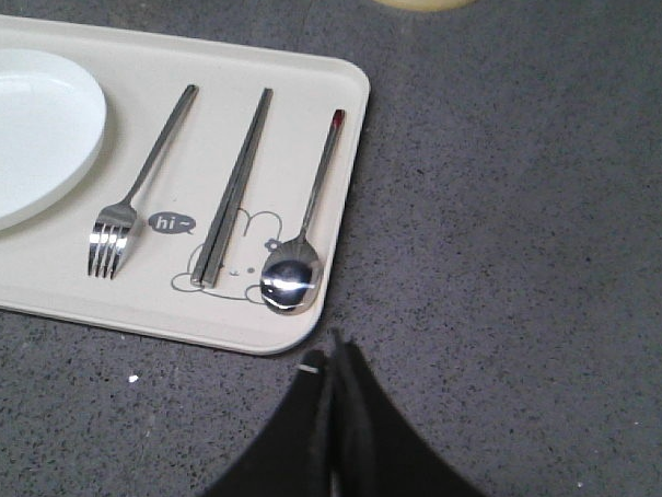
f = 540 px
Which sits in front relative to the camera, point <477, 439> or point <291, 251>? point <477, 439>
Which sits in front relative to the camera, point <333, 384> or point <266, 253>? point <333, 384>
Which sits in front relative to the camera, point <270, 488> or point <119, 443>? point <270, 488>
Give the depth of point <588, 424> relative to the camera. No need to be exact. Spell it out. twenty-nine centimetres
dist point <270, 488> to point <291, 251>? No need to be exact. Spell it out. twenty-seven centimetres
